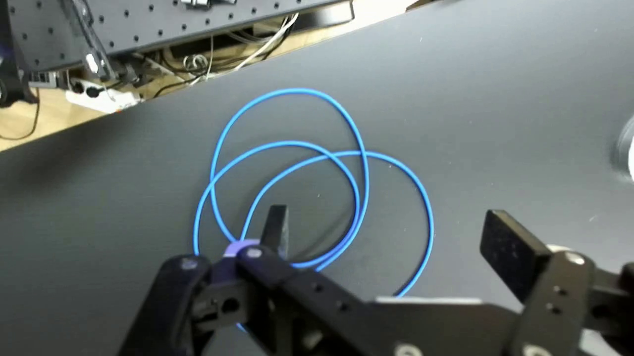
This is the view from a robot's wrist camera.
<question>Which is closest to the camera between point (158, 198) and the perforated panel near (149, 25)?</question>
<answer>the perforated panel near (149, 25)</answer>
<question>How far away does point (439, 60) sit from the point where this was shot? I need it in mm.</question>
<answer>around 537 mm</answer>
